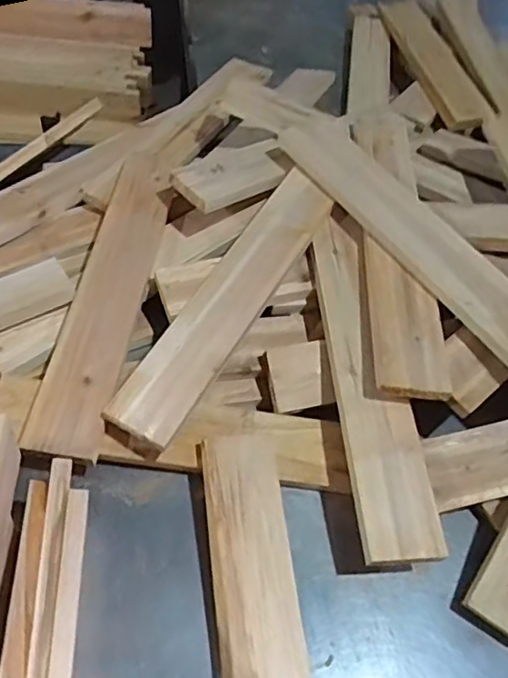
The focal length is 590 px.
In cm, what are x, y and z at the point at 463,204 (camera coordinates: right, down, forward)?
(33.6, -21.6, 97.0)

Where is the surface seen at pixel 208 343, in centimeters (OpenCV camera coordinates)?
(-5.2, 0.5, 67.9)

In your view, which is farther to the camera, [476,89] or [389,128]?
[476,89]

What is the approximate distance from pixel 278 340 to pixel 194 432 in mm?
168

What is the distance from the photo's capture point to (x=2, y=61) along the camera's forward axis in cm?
139.5

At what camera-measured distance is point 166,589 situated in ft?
1.953

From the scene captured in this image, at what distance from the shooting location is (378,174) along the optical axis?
87.0 centimetres

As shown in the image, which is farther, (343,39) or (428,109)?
(343,39)

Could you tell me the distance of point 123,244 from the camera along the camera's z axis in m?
0.803

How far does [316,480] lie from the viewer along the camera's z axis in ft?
2.219

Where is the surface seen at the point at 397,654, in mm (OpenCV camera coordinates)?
(143, 314, 581)

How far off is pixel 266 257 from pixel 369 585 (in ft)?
1.321

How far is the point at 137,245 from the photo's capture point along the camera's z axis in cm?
80.6

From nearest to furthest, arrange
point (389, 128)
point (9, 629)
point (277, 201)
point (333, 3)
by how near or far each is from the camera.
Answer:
point (9, 629)
point (277, 201)
point (389, 128)
point (333, 3)

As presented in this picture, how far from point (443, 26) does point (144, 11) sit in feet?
2.389

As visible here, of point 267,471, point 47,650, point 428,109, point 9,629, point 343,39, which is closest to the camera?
point 9,629

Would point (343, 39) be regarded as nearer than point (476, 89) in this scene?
No

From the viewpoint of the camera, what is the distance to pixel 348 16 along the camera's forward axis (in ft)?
5.000

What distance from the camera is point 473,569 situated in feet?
2.110

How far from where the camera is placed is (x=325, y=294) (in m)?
0.771

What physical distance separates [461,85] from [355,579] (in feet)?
3.317

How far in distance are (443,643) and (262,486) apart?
0.240 m

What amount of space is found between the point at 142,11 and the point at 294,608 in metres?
1.479
